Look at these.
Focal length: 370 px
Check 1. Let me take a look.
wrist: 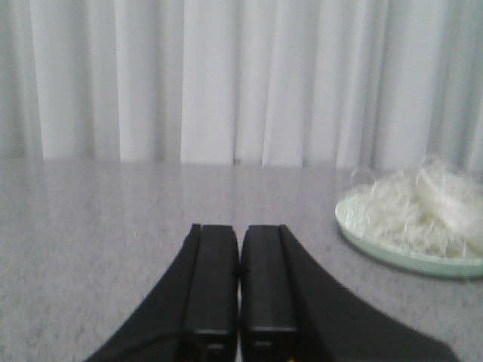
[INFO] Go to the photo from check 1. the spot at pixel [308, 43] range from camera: 0.683 m
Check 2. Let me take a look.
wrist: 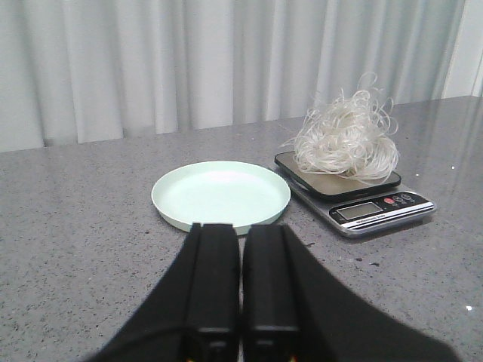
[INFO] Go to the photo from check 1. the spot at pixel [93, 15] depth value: 0.679 m
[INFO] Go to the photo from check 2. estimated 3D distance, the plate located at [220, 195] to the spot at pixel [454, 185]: 0.353 m
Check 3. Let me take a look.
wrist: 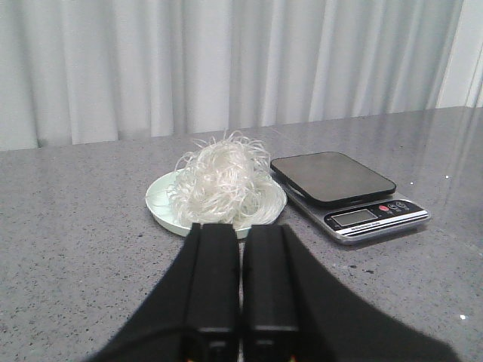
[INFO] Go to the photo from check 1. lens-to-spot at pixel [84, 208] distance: 0.491 m
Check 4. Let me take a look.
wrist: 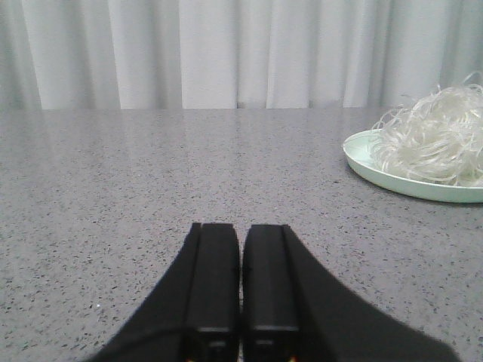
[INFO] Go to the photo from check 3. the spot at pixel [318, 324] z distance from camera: 0.067 m
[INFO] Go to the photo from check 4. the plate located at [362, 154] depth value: 0.443 m
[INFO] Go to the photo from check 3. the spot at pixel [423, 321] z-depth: 0.330 m
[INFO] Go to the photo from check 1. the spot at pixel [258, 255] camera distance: 0.100 m
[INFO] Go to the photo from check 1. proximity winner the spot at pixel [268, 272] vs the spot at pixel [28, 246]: The spot at pixel [268, 272]
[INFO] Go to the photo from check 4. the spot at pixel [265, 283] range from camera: 0.088 m
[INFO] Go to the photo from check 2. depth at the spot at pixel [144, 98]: 0.736 m
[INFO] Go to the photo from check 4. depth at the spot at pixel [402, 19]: 0.666 m
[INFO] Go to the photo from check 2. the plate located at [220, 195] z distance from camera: 0.516 m
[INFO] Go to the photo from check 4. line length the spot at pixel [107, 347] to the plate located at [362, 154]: 0.416 m
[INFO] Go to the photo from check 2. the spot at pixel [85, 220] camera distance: 0.461 m
